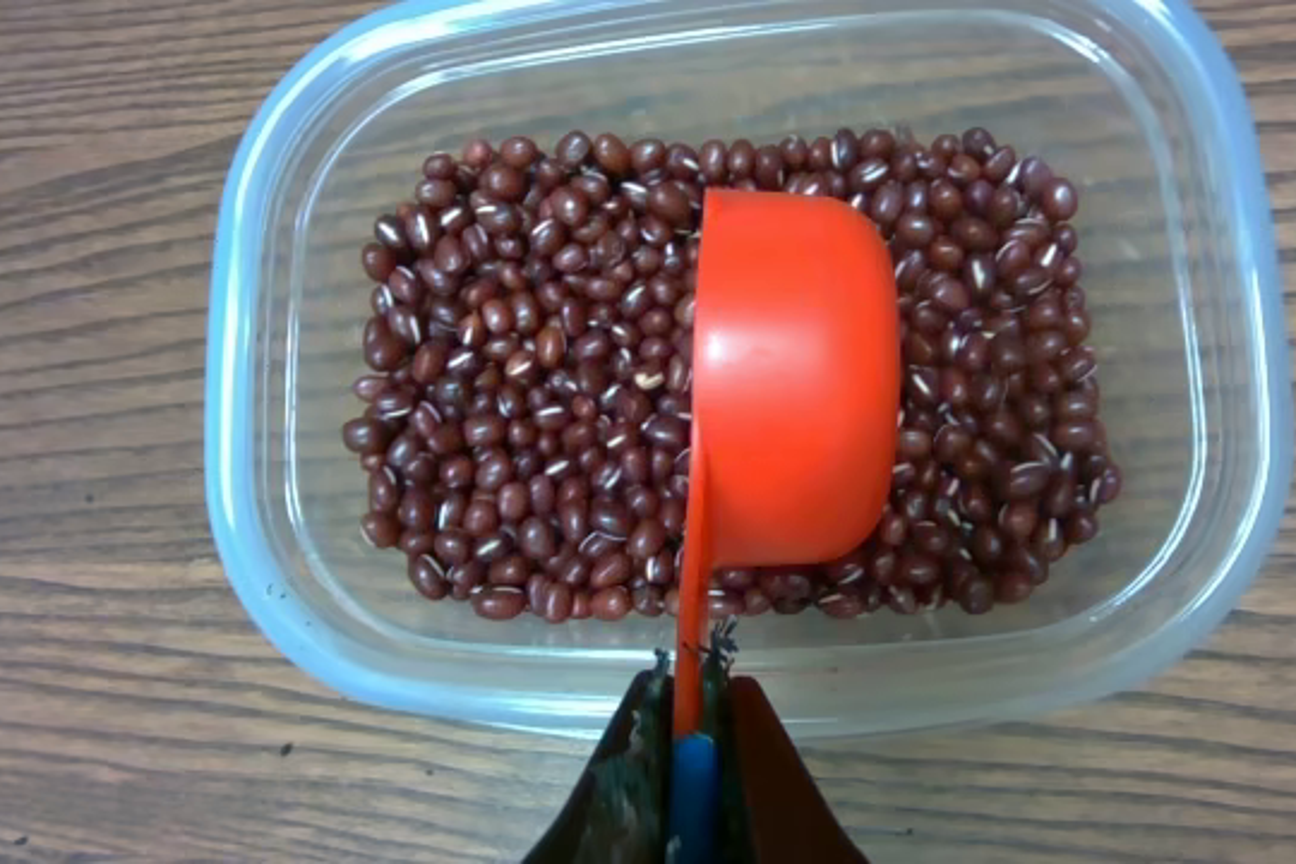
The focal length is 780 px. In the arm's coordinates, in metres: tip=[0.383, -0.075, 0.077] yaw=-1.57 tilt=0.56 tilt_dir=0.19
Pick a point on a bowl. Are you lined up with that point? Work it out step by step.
Bowl: pixel (1093, 80)
Where the gripper would land: (758, 629)
Error right in the picture ≈ 0.078 m
Error up in the picture ≈ 0.127 m
Picture right, in the arm's axes = (cos(yaw), sin(yaw)) = (cos(-1.57), sin(-1.57)) = (0.001, -1.000)
Picture up, in the arm's axes = (-sin(yaw), cos(yaw)) = (1.000, 0.001)
Move = error right * picture right + error up * picture up = 0.078 * (0.001, -1.000) + 0.127 * (1.000, 0.001) = (0.127, -0.078) m
Target = tip + move = (0.383, -0.075) + (0.127, -0.078) = (0.510, -0.153) m
Distance to move = sqrt(0.127^2 + (-0.078)^2) = 0.149 m
Lined up (within 0.02 m)? 0.149 >= 0.02, so no
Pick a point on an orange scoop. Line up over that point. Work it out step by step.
Orange scoop: pixel (795, 385)
Where the gripper would land: (758, 629)
Error right in the picture ≈ 0.010 m
Error up in the picture ≈ 0.041 m
Picture right, in the arm's axes = (cos(yaw), sin(yaw)) = (cos(-1.57), sin(-1.57)) = (0.001, -1.000)
Picture up, in the arm's axes = (-sin(yaw), cos(yaw)) = (1.000, 0.001)
Move = error right * picture right + error up * picture up = 0.010 * (0.001, -1.000) + 0.041 * (1.000, 0.001) = (0.041, -0.010) m
Target = tip + move = (0.383, -0.075) + (0.041, -0.010) = (0.424, -0.085) m
Distance to move = sqrt(0.041^2 + (-0.010)^2) = 0.042 m
Already lined up (within 0.02 m)? 0.042 >= 0.02, so no
